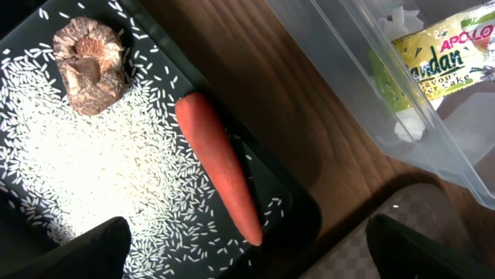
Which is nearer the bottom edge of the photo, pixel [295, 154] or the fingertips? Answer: The fingertips.
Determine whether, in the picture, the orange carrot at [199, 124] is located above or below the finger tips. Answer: Above.
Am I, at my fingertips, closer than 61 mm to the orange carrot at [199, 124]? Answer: No.
